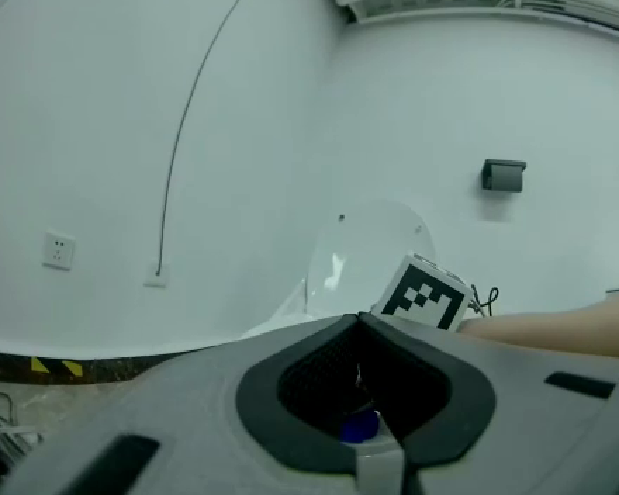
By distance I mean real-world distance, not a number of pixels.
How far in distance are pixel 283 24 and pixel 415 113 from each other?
0.932 meters

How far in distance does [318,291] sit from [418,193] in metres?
0.642

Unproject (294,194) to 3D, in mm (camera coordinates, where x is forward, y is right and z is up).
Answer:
(1223, -91, 305)

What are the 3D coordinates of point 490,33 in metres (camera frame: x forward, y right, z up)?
(0.639, 1.157, 1.403)

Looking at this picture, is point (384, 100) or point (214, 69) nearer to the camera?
point (214, 69)

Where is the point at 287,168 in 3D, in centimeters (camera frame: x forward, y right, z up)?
(117.3, -13.5, 45.2)

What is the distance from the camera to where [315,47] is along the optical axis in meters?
1.083

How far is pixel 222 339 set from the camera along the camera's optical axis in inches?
40.58

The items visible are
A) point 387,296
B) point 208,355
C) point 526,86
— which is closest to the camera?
point 208,355

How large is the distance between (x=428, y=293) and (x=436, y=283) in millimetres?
10

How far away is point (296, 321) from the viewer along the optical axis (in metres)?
0.528

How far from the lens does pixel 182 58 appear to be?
559 millimetres

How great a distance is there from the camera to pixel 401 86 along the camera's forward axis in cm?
95.3

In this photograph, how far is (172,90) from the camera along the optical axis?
587 millimetres

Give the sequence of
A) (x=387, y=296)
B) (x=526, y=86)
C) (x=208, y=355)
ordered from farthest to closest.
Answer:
(x=526, y=86) > (x=387, y=296) > (x=208, y=355)

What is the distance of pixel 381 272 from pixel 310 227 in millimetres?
596

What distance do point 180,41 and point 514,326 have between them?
1.119 metres

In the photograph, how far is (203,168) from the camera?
30.81 inches

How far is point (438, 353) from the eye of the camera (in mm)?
67

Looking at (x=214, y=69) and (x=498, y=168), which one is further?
(x=214, y=69)

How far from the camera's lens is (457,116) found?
2.539 ft

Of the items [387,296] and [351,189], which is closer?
[387,296]

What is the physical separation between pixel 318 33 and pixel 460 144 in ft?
4.212
